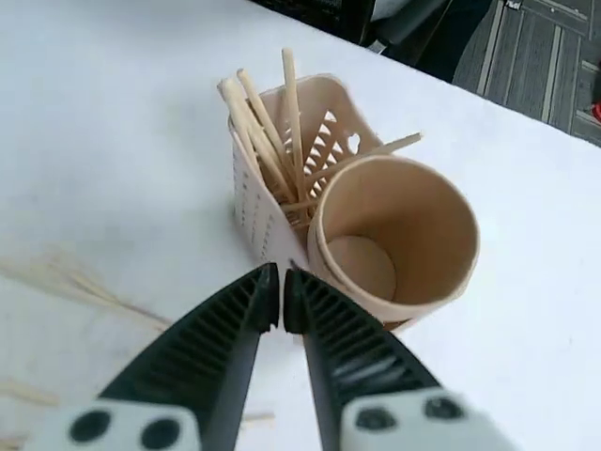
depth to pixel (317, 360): 98 mm
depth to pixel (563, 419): 366 mm
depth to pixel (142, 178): 370 mm
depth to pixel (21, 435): 292 mm
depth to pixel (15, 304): 318 mm
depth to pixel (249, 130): 232 mm
